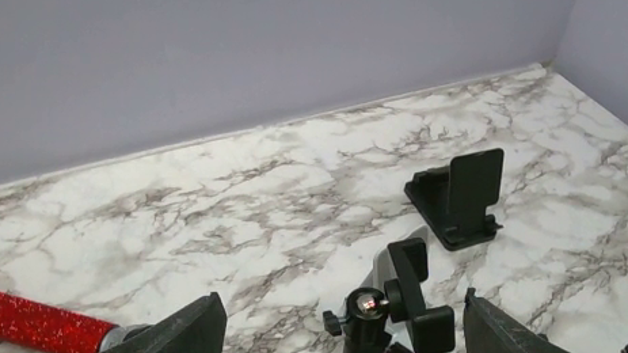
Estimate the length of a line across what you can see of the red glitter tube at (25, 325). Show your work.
Real span ~ 3.8 cm
Edges: (20, 345), (32, 300)
Apparent span = sqrt((32 - 20)**2 + (345 - 300)**2) = 47 px
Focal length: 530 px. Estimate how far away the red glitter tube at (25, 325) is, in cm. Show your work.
Depth = focal length * real span / apparent span = 530 * 3.8 / 47 = 42.9 cm
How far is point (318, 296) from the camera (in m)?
0.540
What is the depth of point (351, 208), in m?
0.633
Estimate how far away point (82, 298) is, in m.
0.506
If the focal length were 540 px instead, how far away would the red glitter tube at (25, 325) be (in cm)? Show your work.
Depth = focal length * real span / apparent span = 540 * 3.8 / 47 = 43.7 cm
